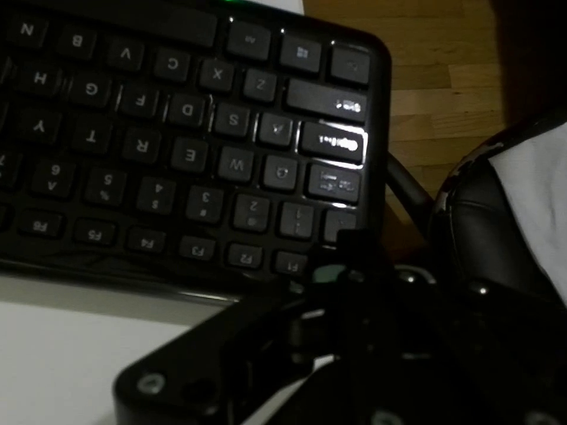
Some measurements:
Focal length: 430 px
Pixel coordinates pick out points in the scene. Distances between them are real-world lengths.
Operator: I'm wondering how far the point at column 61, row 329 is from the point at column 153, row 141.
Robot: 8.6cm
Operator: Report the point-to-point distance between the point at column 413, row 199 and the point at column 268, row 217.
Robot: 77.0cm
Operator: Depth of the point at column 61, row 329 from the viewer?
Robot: 17.6cm
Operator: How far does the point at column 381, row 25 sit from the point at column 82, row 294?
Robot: 106.5cm
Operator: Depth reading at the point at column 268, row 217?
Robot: 17.9cm
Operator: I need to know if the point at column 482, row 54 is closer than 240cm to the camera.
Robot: yep
